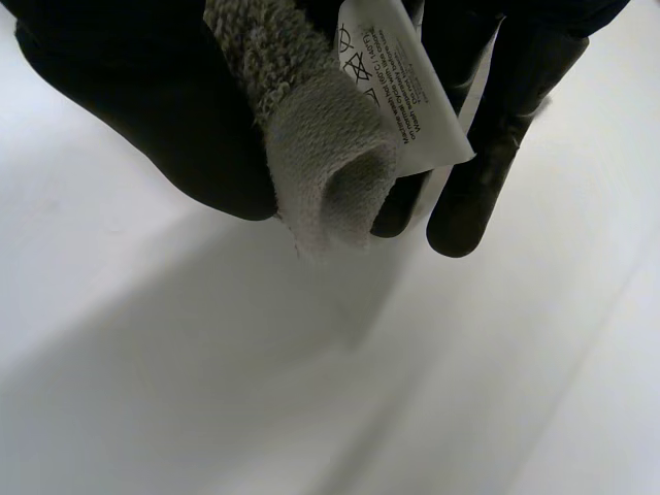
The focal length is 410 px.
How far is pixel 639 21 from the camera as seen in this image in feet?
1.53

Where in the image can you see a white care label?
[397,84]
